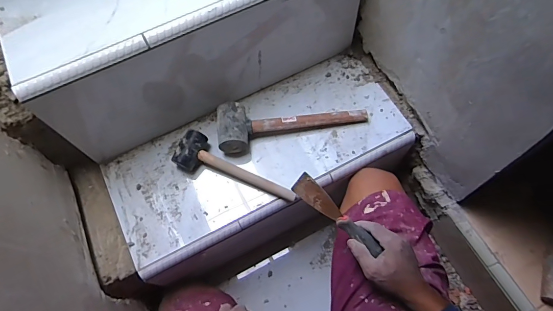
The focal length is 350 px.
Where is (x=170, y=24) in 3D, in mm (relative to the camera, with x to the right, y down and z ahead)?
(-165, -204, 564)

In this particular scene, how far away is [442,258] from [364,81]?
0.458m

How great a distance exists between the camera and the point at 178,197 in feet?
2.250

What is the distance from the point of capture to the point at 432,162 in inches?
28.86

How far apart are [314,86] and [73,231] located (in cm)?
54.3

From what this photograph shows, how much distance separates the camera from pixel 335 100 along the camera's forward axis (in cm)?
75.9

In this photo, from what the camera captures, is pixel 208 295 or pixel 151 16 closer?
pixel 151 16

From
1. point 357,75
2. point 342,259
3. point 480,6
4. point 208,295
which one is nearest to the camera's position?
point 480,6

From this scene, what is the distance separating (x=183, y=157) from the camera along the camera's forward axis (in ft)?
2.207

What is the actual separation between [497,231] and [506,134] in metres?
0.266

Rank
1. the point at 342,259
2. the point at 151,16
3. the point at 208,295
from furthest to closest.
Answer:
the point at 208,295 → the point at 342,259 → the point at 151,16

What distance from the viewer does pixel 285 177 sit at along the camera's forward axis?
0.677m

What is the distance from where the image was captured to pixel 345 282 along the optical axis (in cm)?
61.2

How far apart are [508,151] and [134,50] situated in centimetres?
59.7

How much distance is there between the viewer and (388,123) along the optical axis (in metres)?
0.725

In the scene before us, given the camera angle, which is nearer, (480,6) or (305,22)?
(480,6)

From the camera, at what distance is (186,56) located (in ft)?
2.624

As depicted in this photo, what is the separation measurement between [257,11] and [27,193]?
1.851ft

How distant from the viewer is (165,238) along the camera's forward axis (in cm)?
65.3

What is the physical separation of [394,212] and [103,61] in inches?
20.98

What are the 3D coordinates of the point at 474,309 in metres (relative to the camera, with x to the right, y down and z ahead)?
(0.442, 0.345, 0.771)

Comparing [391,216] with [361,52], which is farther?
[361,52]

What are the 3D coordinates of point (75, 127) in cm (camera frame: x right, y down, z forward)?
(-41.3, -5.6, 74.0)
